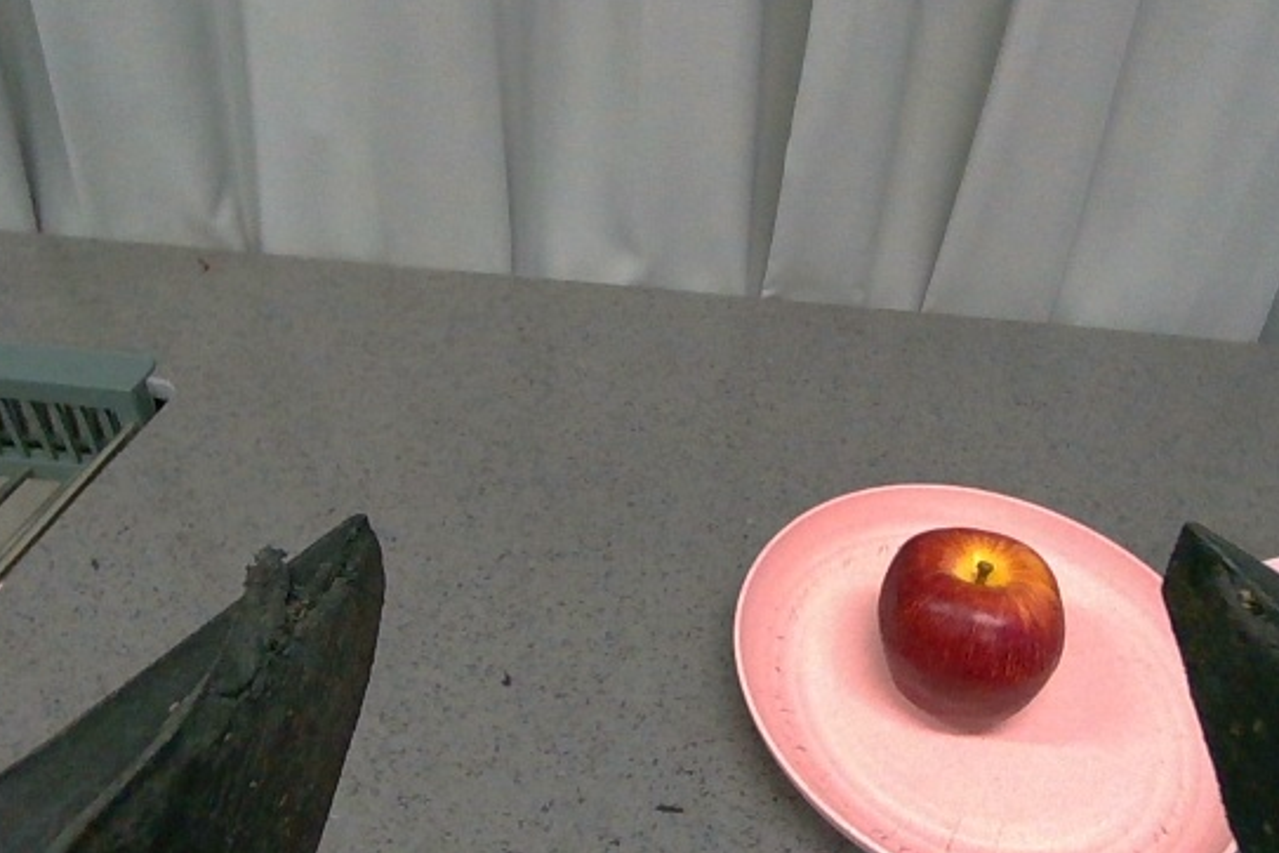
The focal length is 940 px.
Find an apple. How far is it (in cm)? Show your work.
Position in the image: (971, 602)
Endpoints: (879, 629), (1063, 629)
Size in pixels = 1063 - 879 = 184 px
Physical size ≈ 7.4 cm
Distance from the camera = focal length * physical size / size in pixels = 940 * 7.4 / 184 = 37.8 cm
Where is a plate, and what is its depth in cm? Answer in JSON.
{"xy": [1082, 811], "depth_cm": 38.0}
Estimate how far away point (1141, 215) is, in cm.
69.4
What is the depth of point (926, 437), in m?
0.607
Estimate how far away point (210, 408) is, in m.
0.594
